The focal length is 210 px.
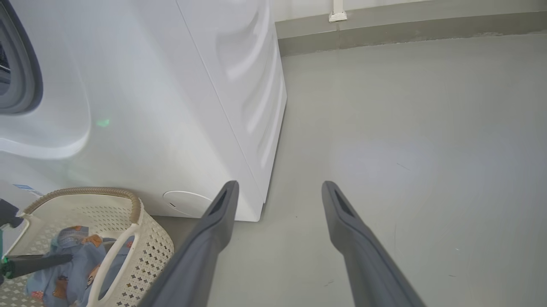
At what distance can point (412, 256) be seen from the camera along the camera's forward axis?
318 millimetres

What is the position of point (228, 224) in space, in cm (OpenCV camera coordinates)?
(-1.8, 2.8, 8.2)

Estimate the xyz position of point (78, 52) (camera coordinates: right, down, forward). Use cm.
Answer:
(-16.2, -8.2, 16.8)

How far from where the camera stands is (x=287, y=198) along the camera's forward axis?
0.432 metres

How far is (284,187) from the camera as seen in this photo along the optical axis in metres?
0.451

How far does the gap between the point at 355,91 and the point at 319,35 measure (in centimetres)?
32.8

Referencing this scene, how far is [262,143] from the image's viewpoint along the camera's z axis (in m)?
0.406

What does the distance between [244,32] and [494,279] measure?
49.6 cm

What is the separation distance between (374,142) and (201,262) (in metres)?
0.494

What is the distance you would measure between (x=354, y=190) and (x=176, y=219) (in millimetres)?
365

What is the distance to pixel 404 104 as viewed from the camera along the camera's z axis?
1.813ft

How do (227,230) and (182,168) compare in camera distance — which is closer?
(227,230)

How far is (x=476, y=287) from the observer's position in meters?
0.275

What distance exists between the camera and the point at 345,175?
441mm

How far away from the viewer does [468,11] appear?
0.718 meters

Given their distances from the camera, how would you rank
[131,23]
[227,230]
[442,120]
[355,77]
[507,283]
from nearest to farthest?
[227,230] → [131,23] → [507,283] → [442,120] → [355,77]

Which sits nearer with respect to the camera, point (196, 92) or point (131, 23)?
point (131, 23)

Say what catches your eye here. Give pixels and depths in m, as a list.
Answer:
- washing machine [171,106]: 0.198 m
- round cap [188,200]: 0.354 m
- basket [143,230]: 0.308 m
